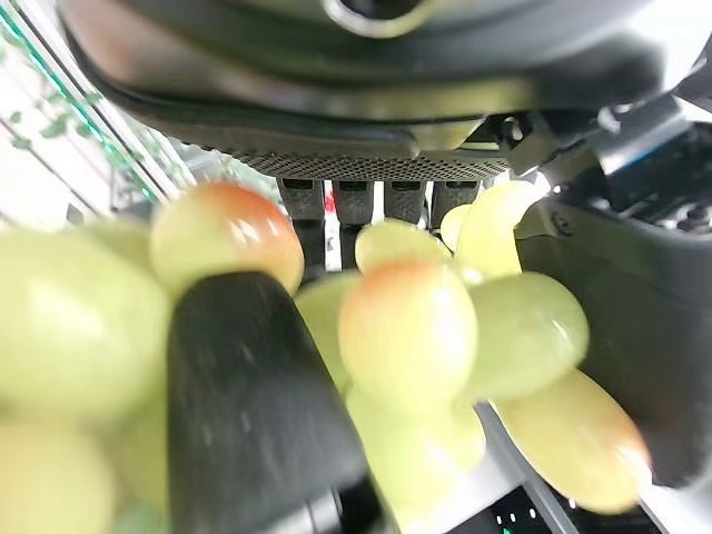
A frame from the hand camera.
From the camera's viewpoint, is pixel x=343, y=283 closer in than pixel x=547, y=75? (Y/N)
N.
